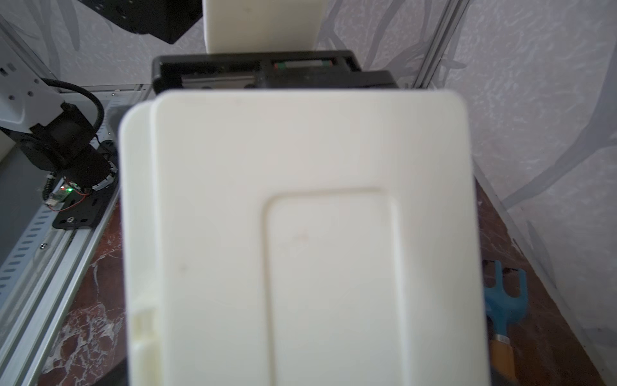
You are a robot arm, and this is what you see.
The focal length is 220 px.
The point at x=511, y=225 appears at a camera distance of 39 cm.
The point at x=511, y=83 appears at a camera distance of 40 cm.
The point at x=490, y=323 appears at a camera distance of 30 cm.
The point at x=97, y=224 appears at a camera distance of 38 cm.
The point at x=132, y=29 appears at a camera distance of 15 cm.
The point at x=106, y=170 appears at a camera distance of 41 cm.
